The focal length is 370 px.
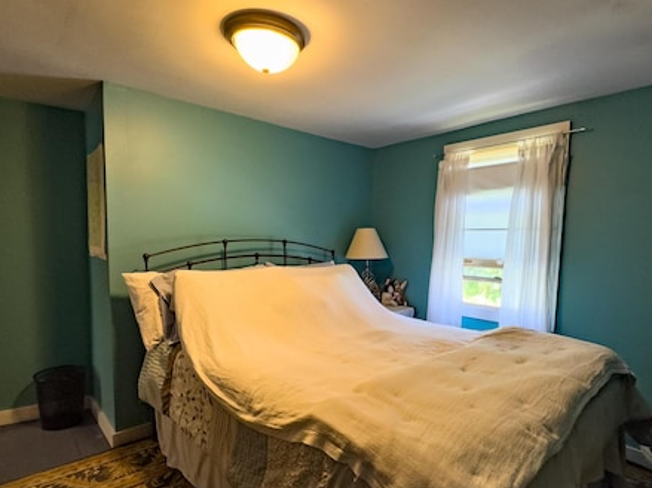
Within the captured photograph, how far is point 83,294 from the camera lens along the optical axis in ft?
10.1

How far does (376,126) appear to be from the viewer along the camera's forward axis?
3322 millimetres

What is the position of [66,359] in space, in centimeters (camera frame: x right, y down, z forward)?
(-209, 96, 297)

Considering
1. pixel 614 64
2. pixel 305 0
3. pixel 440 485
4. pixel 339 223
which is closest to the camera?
pixel 440 485

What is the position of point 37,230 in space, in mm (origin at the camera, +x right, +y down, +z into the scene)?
(-2189, -75, 2921)

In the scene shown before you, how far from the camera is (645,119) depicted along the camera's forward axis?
2350 mm

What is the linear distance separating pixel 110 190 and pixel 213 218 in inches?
27.7

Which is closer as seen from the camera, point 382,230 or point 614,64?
point 614,64

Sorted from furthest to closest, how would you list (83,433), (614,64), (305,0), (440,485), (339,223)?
(339,223) > (83,433) > (614,64) > (305,0) > (440,485)

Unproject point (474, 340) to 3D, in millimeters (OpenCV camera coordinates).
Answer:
(825, 547, 1982)

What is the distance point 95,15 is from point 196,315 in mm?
1461

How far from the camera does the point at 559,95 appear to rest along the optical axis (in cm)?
256

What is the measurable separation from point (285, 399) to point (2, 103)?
10.0 feet

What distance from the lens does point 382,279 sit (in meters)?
3.96

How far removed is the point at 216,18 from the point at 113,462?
100 inches

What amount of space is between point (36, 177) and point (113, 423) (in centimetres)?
192

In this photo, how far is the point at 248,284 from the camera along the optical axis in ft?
7.84

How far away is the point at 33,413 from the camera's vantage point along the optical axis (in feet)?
9.27

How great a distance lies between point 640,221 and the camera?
7.63 ft

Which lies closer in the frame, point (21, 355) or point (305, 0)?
point (305, 0)

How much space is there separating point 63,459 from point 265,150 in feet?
8.58

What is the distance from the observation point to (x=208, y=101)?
9.24 ft
